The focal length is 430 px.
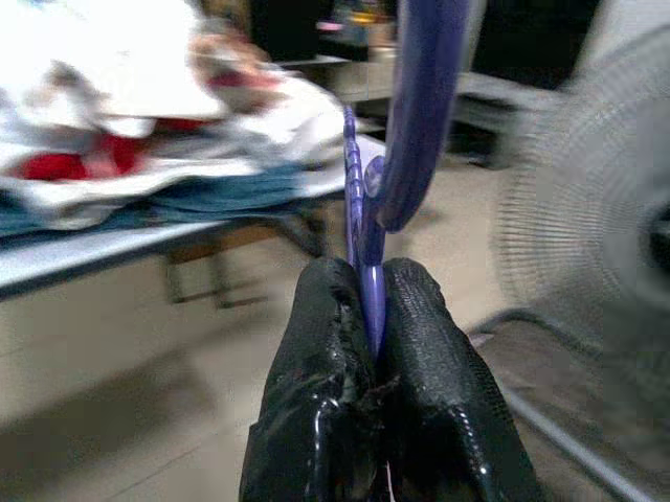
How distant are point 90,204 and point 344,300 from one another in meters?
0.386

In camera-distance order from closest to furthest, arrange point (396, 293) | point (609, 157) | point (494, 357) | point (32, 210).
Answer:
point (396, 293) → point (32, 210) → point (609, 157) → point (494, 357)

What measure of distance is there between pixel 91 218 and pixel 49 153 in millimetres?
89

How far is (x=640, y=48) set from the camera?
43.5 centimetres

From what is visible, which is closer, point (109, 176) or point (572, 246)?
point (109, 176)

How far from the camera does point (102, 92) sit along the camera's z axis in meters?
0.398

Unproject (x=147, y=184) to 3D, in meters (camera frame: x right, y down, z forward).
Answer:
(-0.185, -0.062, 0.413)

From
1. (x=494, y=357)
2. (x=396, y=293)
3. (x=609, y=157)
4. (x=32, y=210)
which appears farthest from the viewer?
(x=494, y=357)

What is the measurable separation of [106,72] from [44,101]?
0.203ft

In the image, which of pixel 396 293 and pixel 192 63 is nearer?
pixel 396 293

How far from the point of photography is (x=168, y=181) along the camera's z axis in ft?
1.389

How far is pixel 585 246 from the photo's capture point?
48.9 centimetres

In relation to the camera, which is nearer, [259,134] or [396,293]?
[396,293]

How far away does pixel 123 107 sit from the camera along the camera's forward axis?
408 mm

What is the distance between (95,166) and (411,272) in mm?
428

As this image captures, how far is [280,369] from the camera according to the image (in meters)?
0.063

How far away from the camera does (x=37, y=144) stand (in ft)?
1.336

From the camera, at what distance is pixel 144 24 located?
1.529 ft

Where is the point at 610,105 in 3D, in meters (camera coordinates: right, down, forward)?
(0.300, -0.156, 0.458)

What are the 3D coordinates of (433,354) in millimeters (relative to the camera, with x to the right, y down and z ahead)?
(14, 16, 62)

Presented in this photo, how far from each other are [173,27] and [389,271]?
0.523 meters

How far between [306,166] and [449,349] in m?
0.502

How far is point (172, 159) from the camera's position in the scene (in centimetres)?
46.9
